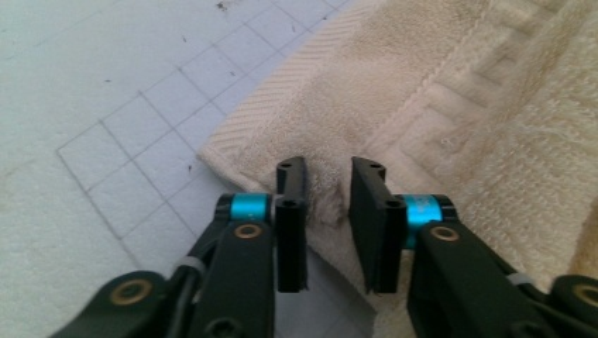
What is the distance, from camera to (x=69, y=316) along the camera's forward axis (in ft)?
0.318

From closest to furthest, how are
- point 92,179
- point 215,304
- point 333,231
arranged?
point 215,304, point 333,231, point 92,179

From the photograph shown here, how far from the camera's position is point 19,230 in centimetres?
10.7

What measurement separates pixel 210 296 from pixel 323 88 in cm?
9.1

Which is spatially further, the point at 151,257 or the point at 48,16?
the point at 48,16

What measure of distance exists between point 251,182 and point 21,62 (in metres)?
0.127

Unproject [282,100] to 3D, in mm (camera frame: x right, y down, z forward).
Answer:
(-7, -28, 125)

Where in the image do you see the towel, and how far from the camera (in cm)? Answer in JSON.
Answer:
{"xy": [437, 106], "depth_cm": 11.7}

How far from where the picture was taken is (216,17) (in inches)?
5.84

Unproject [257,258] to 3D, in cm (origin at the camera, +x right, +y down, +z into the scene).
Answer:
(-0.8, 1.8, 6.1)

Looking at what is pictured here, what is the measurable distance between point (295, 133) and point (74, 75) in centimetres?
10.6

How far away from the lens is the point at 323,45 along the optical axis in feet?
0.463

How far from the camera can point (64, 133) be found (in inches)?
4.82

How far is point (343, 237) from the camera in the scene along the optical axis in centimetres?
9.2

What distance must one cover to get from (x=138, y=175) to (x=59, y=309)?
4.9cm

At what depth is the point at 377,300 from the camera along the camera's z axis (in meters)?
0.087

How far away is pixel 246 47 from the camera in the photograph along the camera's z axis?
0.141 metres

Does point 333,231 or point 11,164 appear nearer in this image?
point 333,231
